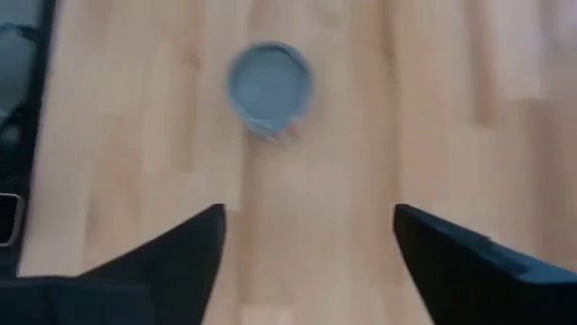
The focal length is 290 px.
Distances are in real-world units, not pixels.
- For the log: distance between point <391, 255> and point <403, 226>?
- Approximately 0.156 meters.
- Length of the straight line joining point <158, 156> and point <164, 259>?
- Approximately 0.217 meters.
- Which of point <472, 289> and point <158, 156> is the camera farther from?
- Point <158, 156>.
